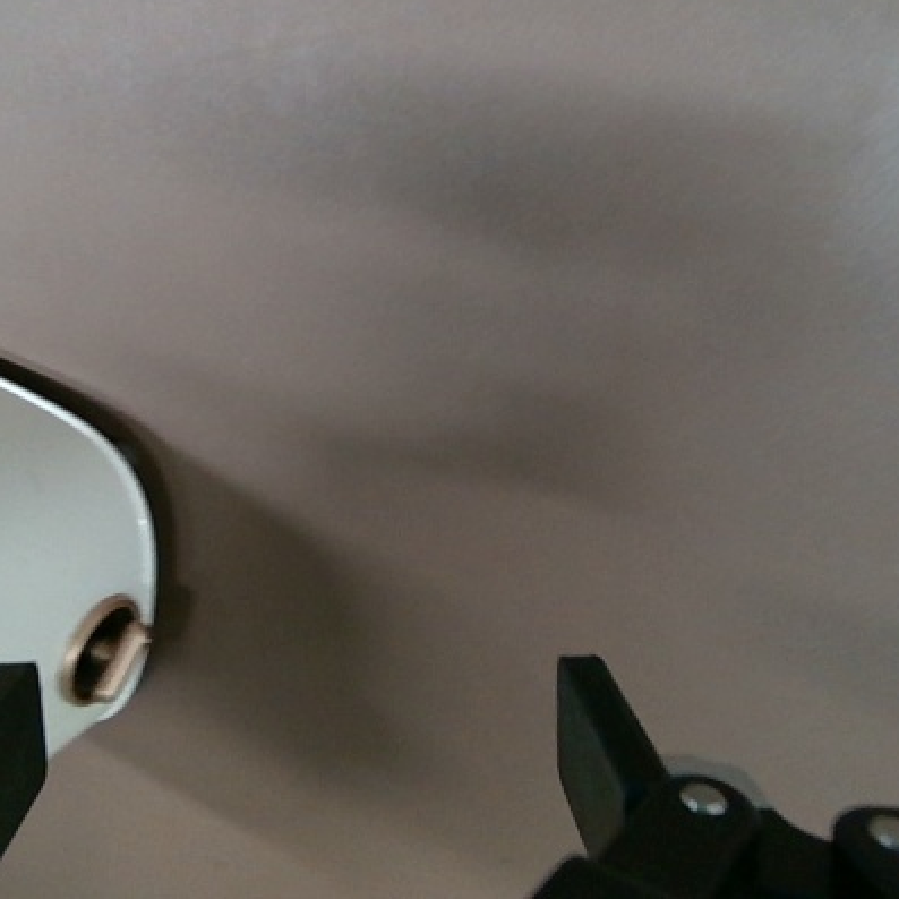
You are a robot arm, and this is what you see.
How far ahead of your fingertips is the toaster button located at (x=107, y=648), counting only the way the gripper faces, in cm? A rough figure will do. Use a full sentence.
Counting only the direction the gripper points, the toaster button located at (x=107, y=648) is ahead of the jaw tips by 14 cm.
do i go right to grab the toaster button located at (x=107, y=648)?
No.
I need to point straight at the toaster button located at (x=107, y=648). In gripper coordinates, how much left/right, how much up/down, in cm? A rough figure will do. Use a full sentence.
The sideways and vertical offset from the gripper's axis to the toaster button located at (x=107, y=648) is 8 cm to the left and 7 cm down.
